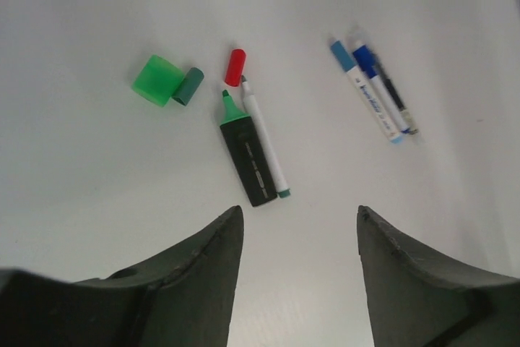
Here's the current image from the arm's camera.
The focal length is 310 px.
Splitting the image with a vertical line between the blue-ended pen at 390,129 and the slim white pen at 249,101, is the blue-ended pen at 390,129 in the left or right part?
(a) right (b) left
a
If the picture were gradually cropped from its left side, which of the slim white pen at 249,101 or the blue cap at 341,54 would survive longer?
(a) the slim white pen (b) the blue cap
b
